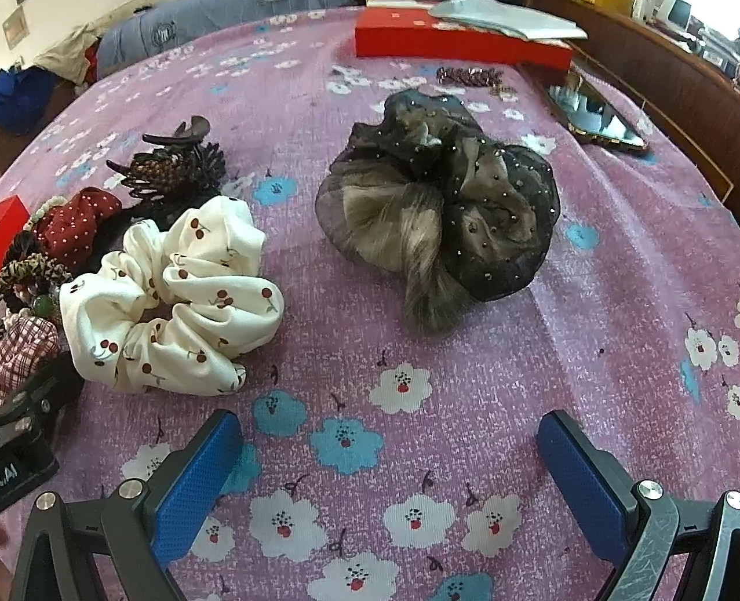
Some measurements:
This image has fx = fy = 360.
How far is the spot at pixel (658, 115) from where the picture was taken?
332 mm
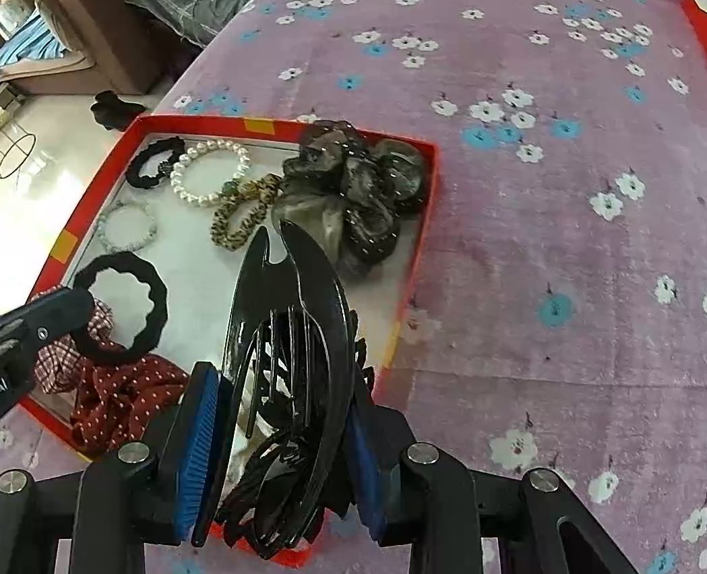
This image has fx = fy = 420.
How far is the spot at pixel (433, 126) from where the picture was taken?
301 mm
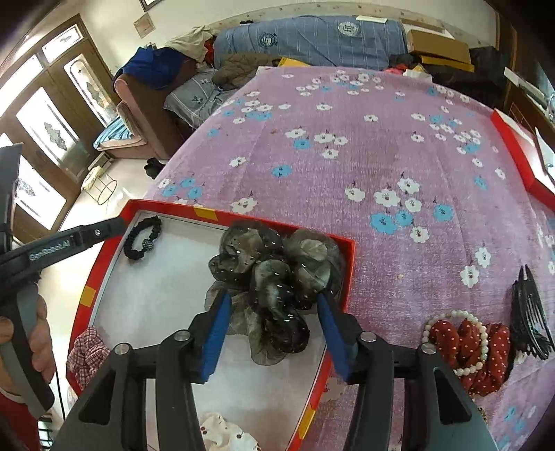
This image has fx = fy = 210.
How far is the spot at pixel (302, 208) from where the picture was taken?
208 mm
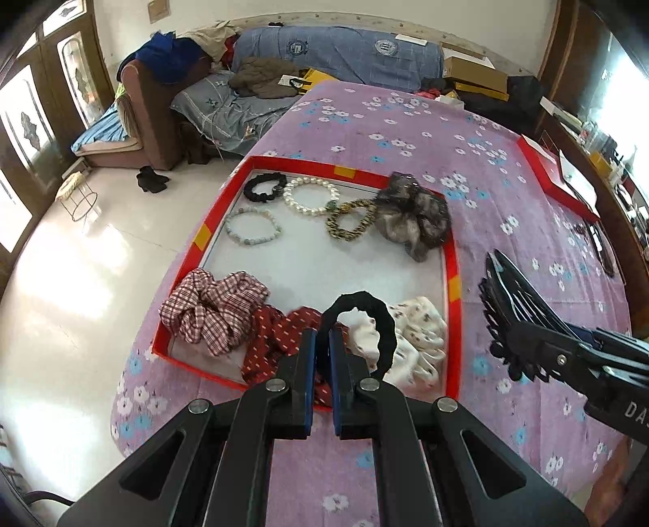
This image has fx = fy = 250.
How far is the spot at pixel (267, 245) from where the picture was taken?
254 mm
